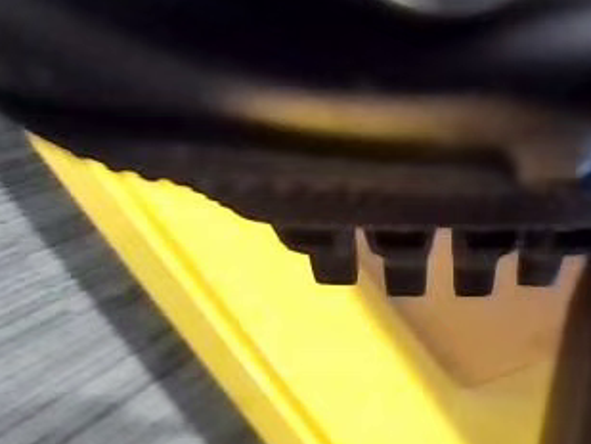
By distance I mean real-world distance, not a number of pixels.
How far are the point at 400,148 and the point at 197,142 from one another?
0.062ft

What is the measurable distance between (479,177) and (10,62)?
0.138ft

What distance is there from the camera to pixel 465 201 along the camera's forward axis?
0.062 metres

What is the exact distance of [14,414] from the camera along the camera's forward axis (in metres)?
0.611

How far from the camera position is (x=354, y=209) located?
0.070 meters

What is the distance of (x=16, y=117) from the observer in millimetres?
64

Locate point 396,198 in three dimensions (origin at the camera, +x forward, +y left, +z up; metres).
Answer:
(0.064, -0.011, 0.003)

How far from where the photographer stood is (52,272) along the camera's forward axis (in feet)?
2.313

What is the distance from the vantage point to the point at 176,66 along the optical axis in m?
0.055

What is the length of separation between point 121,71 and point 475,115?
0.030 metres

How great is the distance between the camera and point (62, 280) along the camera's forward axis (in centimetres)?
70.5

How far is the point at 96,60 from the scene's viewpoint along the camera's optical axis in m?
0.056

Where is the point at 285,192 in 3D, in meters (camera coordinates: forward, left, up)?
(0.067, 0.001, 0.003)

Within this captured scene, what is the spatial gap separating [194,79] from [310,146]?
0.011 metres

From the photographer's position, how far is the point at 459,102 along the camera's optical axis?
5.0cm

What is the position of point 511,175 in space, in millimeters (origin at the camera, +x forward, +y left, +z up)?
(56, -21, 5)
